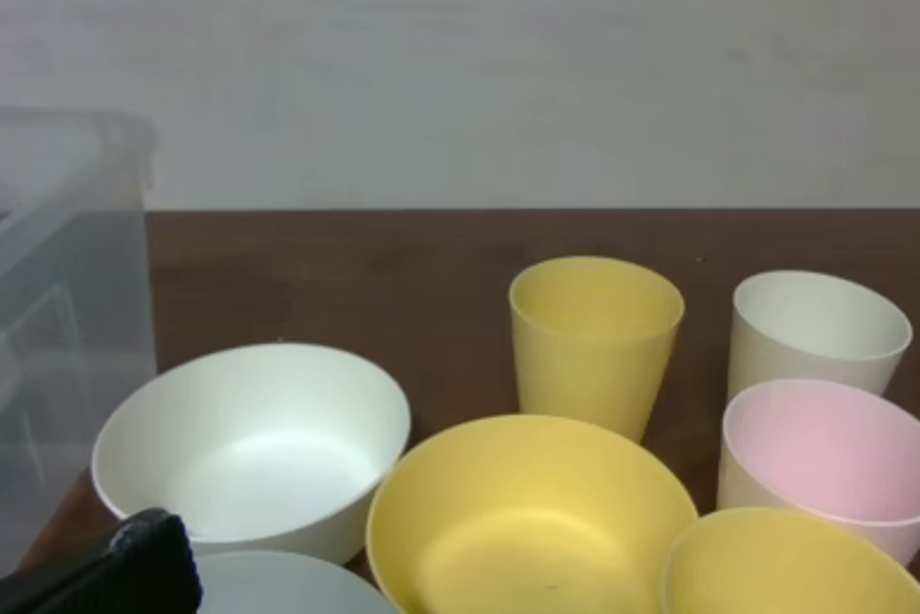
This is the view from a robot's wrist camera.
Carrying the yellow bowl seen at (527, 515) to the white bowl seen at (254, 444) means a horizontal move to the left in the frame.
direction to move the white bowl seen at (254, 444) to reach the pink cup, left or right: right
